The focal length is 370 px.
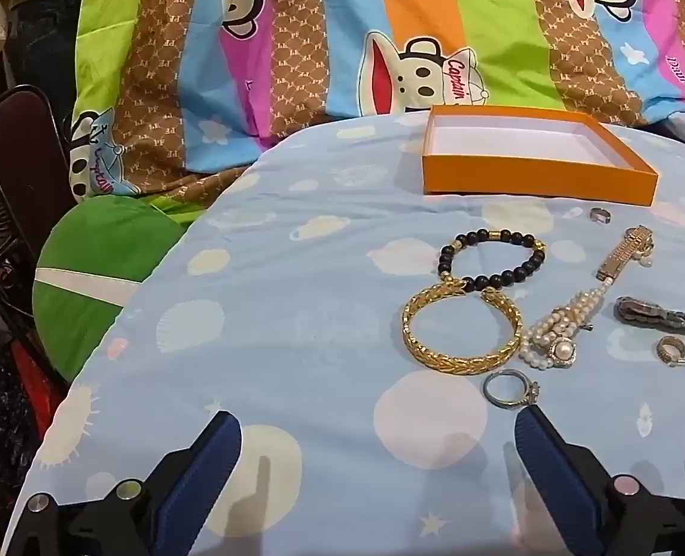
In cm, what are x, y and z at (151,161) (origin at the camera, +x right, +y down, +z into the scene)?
(-32.4, -20.1, 54.3)

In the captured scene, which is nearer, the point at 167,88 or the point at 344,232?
the point at 344,232

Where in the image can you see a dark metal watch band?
(678, 321)

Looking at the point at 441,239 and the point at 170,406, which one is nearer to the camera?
the point at 170,406

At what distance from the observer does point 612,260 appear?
0.186 metres

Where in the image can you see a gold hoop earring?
[672,351]

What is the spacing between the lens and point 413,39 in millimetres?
519

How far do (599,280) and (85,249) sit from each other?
0.564 metres

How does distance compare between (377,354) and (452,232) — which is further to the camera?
(452,232)

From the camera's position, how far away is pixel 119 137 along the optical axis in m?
0.496

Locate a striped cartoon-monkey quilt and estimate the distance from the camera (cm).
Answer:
(435, 9), 50.4 cm

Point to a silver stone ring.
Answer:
(513, 391)

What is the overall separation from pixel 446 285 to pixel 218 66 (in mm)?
610

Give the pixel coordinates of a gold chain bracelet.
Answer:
[460,335]

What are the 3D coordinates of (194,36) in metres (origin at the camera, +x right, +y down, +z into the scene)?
(-0.247, -0.395, 0.471)

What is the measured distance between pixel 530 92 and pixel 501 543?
64.8 cm

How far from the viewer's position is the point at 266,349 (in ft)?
0.617

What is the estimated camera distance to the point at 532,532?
92 millimetres

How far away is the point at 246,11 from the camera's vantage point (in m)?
0.580

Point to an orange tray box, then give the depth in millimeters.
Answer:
(540,182), 257 millimeters

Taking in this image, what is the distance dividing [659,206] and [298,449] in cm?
33.9

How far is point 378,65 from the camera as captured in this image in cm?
53.9

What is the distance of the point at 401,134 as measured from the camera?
433mm
